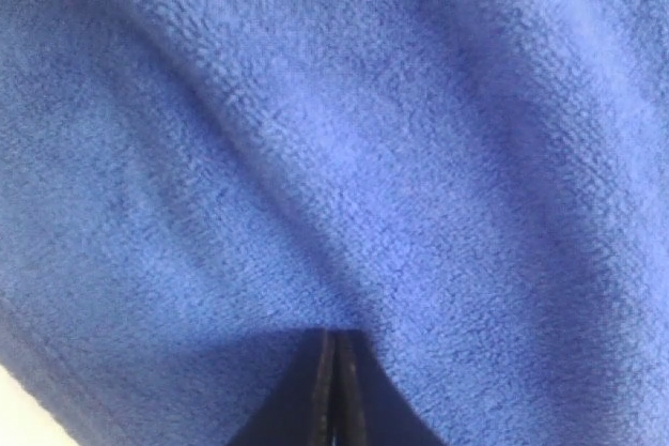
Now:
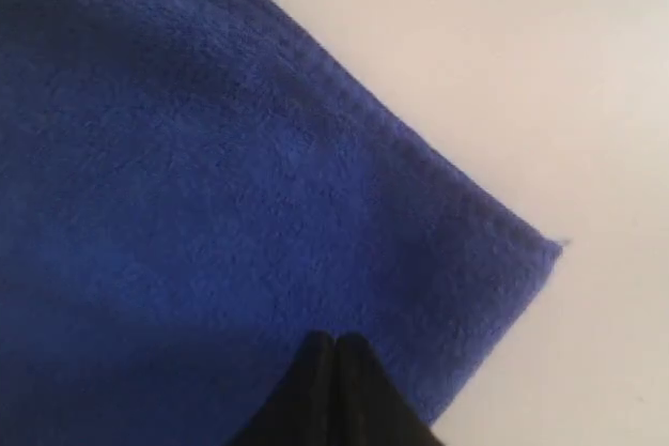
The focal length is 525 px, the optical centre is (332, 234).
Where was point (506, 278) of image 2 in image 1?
out of view
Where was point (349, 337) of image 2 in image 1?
on the gripper
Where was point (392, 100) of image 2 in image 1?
out of view
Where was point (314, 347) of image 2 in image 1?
on the gripper
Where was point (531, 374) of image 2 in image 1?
out of view
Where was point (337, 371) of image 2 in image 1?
on the gripper
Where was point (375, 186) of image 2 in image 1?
out of view
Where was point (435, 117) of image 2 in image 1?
out of view
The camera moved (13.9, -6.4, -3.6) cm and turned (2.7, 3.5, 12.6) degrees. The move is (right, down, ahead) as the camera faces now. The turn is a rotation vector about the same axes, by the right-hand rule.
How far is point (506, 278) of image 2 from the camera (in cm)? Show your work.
In image 1: out of view, so can't triangulate
Estimated depth ≈ 15.5 cm
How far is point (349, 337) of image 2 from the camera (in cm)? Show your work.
In image 1: it moves with the camera, so can't triangulate
Estimated depth ≈ 11.3 cm
